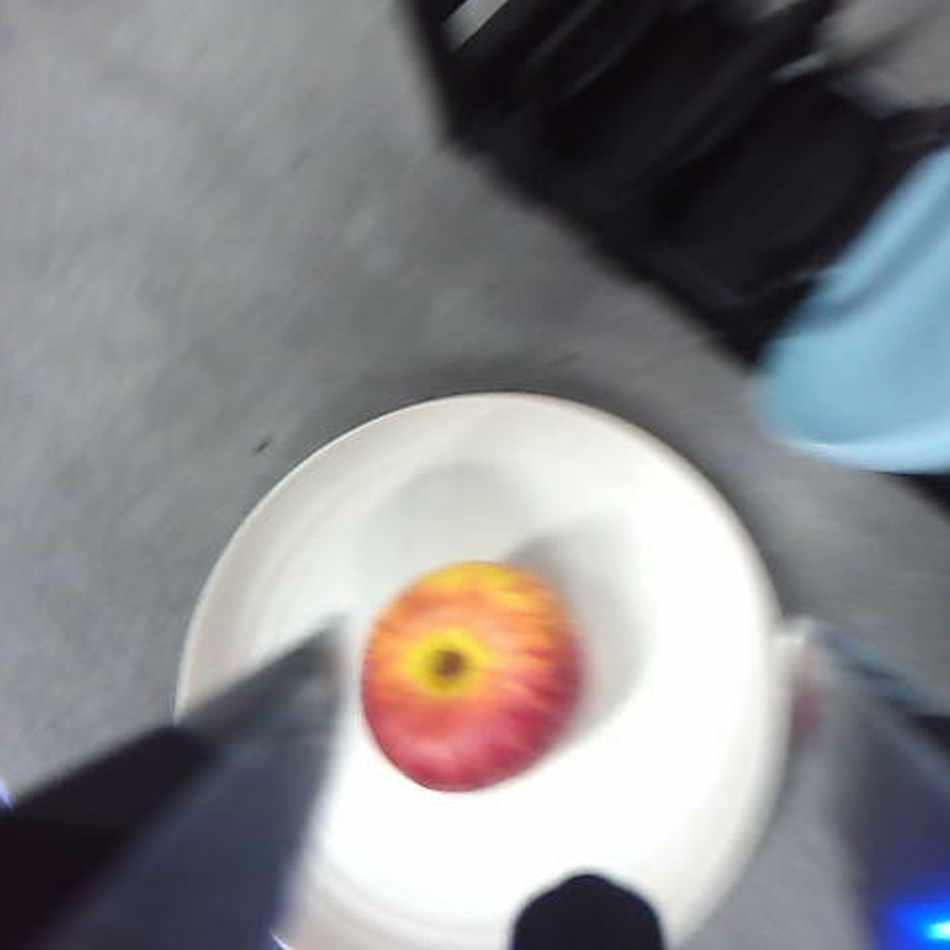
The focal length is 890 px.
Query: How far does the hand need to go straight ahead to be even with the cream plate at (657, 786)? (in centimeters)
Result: 13.1cm.
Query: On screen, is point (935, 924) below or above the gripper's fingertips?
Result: Below.
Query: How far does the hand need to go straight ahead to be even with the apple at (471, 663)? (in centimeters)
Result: 10.6cm.
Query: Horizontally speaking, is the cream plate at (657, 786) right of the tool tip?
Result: Yes.
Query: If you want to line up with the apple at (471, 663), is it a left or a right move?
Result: Left.
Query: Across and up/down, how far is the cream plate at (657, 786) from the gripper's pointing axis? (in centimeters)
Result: 2.9cm to the right, 13.9cm down.
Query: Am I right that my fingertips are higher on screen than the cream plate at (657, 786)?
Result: Yes.
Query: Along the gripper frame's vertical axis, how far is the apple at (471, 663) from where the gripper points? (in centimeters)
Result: 7.3cm down.
